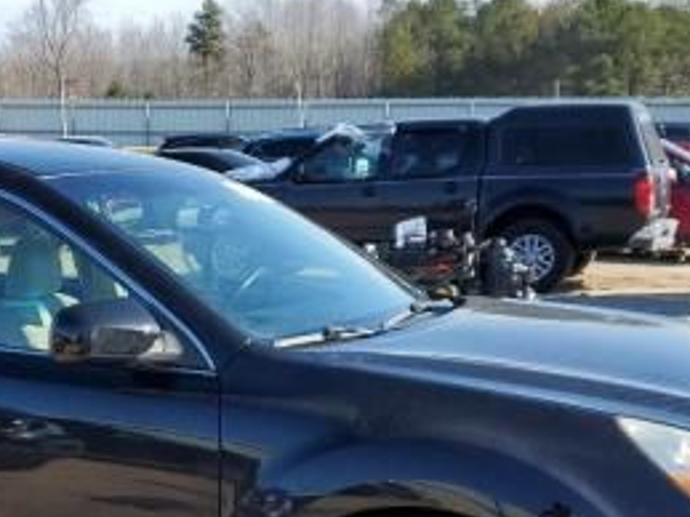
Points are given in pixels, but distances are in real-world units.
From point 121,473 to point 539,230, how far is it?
11.9 metres

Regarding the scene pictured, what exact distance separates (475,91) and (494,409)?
225 feet

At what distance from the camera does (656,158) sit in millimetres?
15708

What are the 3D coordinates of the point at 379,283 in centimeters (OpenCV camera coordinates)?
(11, 9, 469)

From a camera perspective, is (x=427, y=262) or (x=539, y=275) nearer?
(x=427, y=262)

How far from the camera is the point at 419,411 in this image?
353cm

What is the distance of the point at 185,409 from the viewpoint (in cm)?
364

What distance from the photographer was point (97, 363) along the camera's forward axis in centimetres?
373

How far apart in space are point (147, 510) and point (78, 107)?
161 feet

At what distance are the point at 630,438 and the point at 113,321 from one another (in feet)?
4.32

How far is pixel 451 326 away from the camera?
4.31 metres

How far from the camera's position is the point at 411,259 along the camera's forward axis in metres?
10.6

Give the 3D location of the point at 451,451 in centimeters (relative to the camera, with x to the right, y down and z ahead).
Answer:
(26, 47, 345)

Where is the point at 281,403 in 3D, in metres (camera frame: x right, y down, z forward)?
(-0.16, 0.37, 3.61)

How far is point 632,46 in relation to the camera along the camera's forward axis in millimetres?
68800

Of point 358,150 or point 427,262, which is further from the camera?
point 358,150

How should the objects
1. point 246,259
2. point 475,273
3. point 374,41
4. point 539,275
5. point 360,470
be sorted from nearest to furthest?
1. point 360,470
2. point 246,259
3. point 475,273
4. point 539,275
5. point 374,41

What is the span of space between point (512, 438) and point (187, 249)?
1.20 metres

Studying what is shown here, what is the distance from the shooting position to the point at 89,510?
3.68 metres

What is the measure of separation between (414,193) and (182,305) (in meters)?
11.5

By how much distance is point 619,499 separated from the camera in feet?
11.0

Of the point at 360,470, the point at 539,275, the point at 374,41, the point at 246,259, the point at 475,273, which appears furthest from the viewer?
the point at 374,41
